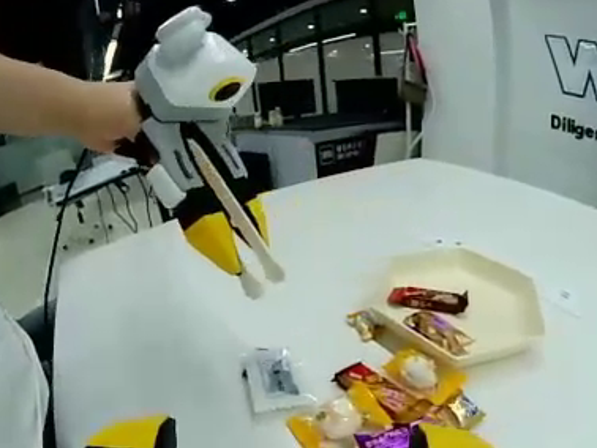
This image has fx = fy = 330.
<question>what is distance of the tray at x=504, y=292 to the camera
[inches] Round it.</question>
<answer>Estimated at 14in.</answer>
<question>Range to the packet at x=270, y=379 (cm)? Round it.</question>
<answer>It's about 28cm away.</answer>
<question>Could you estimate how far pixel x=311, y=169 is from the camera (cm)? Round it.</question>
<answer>Depth: 238cm.</answer>
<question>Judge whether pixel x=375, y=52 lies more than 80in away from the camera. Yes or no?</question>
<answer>Yes.</answer>
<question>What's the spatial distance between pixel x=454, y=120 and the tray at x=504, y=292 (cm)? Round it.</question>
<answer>I get 232cm.</answer>
